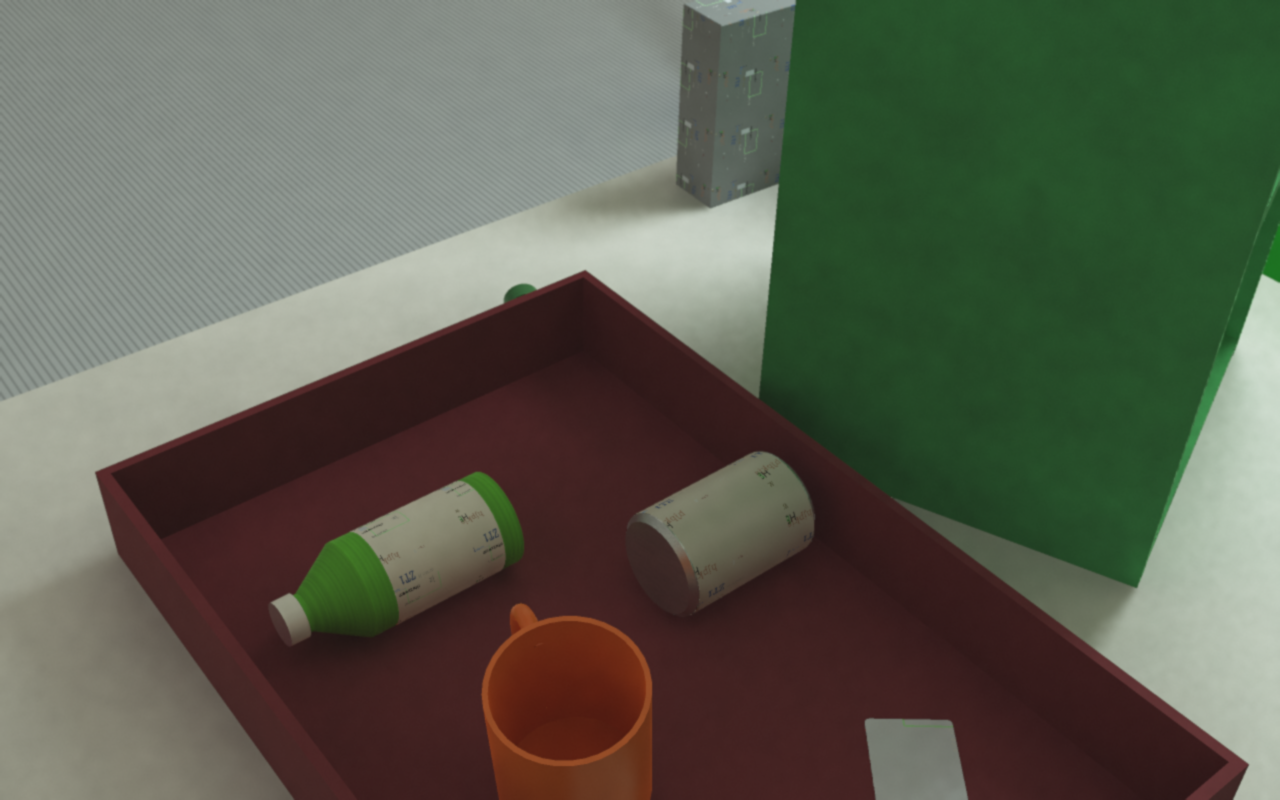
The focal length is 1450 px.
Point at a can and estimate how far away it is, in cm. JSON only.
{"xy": [720, 533], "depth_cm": 92.5}
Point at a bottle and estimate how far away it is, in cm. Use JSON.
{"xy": [404, 562], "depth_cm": 91.0}
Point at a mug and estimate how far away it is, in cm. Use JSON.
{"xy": [568, 711], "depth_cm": 83.6}
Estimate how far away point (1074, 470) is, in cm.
96.4
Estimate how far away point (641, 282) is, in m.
1.269
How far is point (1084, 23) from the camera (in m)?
0.798
